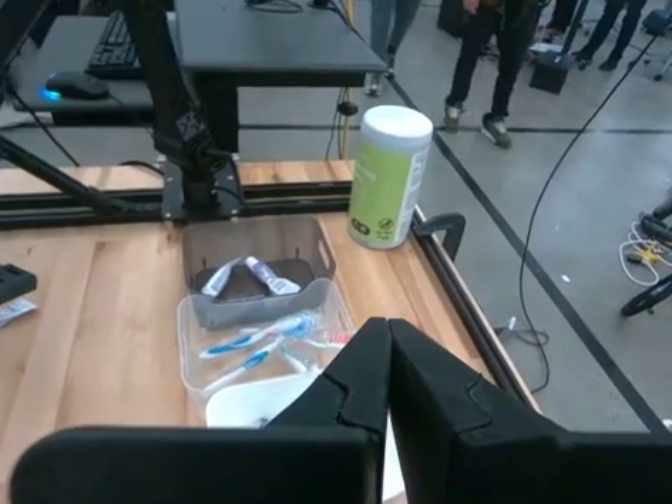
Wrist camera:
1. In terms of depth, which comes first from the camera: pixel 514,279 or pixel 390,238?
Pixel 390,238
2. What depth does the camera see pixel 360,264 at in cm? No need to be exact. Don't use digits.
Sixty-eight centimetres
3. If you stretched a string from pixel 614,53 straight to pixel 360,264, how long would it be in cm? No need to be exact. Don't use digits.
Three hundred seventy-seven centimetres
